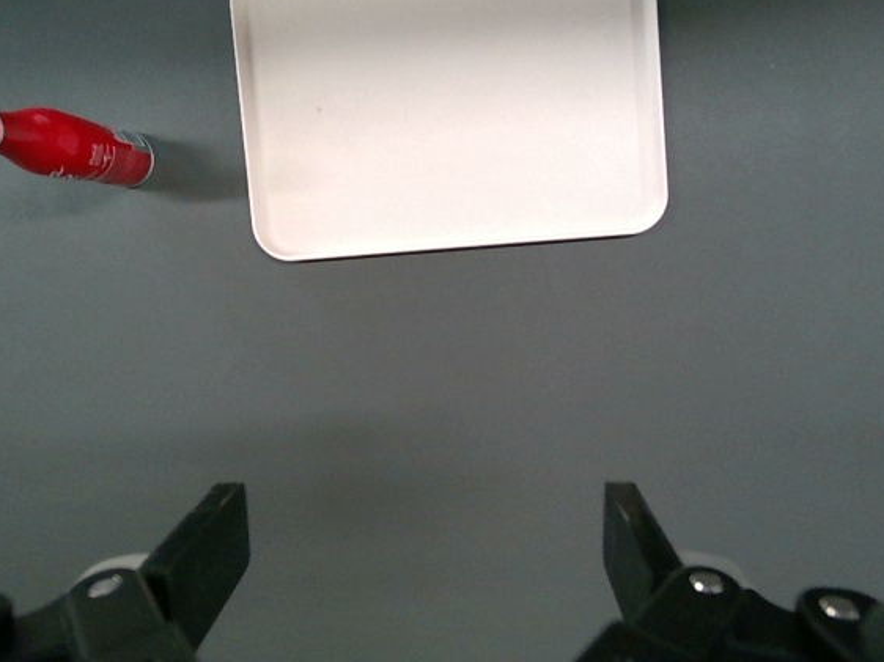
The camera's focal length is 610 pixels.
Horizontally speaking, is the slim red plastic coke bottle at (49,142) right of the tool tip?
No.

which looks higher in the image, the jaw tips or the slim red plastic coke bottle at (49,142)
The slim red plastic coke bottle at (49,142).

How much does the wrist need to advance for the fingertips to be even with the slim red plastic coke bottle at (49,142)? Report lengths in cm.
About 30.7 cm.

